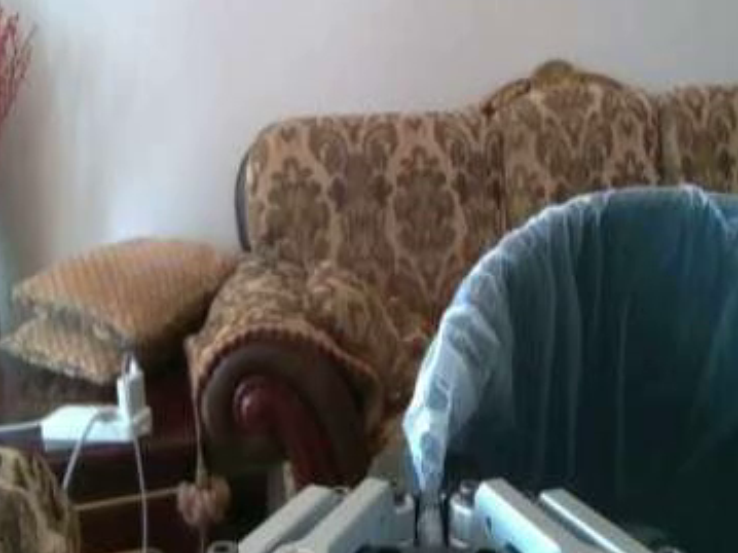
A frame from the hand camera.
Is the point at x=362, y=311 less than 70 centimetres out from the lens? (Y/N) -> N.
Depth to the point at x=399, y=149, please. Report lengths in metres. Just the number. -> 1.896
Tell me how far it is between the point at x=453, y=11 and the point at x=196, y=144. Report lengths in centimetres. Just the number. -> 88.4
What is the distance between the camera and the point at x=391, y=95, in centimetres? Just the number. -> 215.9
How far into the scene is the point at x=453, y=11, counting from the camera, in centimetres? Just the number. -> 215.9
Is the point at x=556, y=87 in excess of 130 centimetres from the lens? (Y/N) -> Y.
